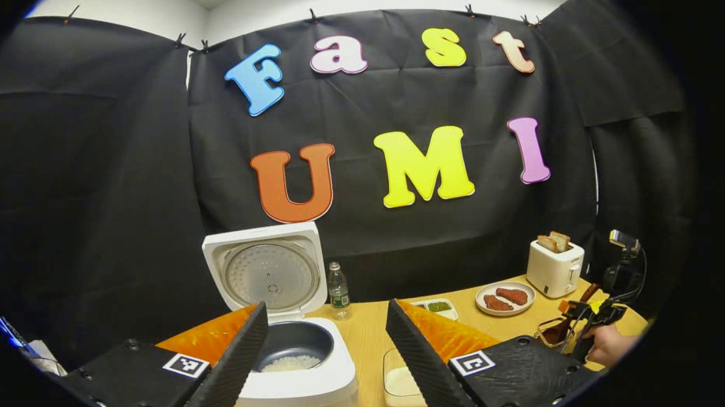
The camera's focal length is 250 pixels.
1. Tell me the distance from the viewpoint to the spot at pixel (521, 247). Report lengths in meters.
0.847
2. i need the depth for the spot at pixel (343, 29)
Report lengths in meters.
0.804
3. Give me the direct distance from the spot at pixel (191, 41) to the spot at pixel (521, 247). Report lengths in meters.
1.867
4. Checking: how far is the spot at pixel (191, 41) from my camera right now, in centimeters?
76.5
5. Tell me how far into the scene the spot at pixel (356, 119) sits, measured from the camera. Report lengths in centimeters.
85.3
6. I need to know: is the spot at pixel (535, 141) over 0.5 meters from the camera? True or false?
True
